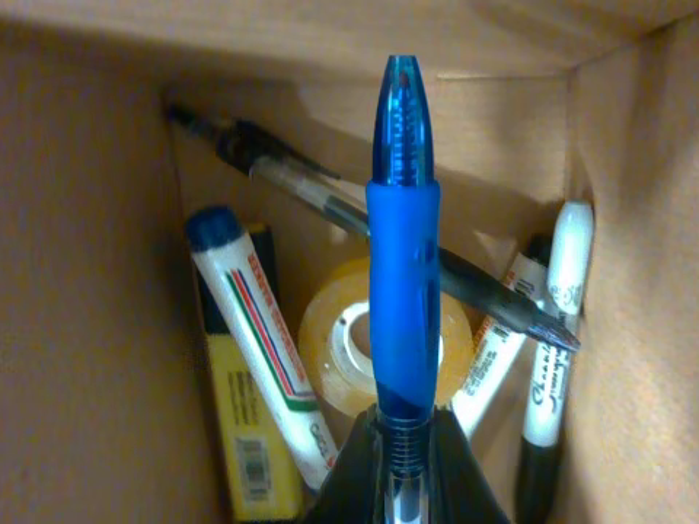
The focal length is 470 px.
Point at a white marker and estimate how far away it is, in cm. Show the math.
Pixel: (220, 242)
Edge pixels: (245, 356), (288, 335)
Span in the image = sqrt((288 - 245)^2 + (356 - 335)^2) = 48 px
True span ≈ 1.4 cm
Distance from the camera = focal length * true span / span in the image = 470 * 1.4 / 48 = 13.7 cm
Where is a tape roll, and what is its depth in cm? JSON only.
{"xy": [334, 325], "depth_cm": 15.4}
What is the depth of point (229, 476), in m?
0.171
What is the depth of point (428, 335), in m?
0.079
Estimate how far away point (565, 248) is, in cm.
14.4
